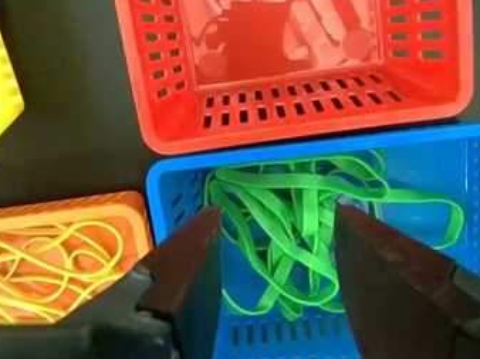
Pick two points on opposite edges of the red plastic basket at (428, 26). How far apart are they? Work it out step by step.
Actual size ≈ 11.5 cm
Edges: (121, 27), (472, 18)
Size in the image = √((472 − 121)² + (27 − 18)²) = 351 px
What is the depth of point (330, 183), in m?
0.20
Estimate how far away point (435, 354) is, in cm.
6.2
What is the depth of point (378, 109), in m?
0.16
